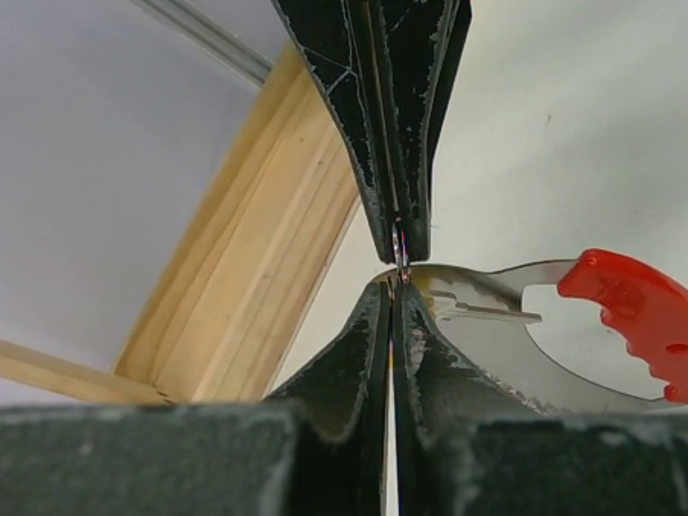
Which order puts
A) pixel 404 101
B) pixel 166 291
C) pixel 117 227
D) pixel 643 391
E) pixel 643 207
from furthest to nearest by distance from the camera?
pixel 117 227 → pixel 166 291 → pixel 643 207 → pixel 643 391 → pixel 404 101

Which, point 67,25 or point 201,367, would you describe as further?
point 67,25

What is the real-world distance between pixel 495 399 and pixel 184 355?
601 millimetres

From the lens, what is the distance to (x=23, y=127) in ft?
2.234

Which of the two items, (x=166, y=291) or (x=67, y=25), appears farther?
(x=67, y=25)

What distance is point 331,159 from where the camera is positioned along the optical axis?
49.5 centimetres

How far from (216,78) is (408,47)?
0.808 metres

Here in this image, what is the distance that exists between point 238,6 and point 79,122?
0.888 ft

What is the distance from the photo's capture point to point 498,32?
461 millimetres

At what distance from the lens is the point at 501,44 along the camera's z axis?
45.0 centimetres

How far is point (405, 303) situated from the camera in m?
0.126

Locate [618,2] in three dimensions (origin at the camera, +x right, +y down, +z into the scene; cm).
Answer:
(18.2, -17.0, 36.7)

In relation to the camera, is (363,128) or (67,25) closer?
(363,128)

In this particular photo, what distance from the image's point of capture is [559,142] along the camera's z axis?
0.358 meters

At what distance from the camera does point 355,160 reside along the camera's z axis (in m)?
0.140

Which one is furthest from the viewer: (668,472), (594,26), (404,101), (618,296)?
(594,26)

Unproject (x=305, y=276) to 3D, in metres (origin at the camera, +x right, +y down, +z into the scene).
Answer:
(-0.031, 0.015, 0.500)

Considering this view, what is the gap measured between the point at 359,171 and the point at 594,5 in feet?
1.097

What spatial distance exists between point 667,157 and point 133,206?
0.616m

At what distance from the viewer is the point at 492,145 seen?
16.04 inches

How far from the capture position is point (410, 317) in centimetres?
11.7

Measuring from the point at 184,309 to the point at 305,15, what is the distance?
59.5 centimetres

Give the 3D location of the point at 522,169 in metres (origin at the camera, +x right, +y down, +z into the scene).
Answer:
(0.116, -0.057, 0.373)
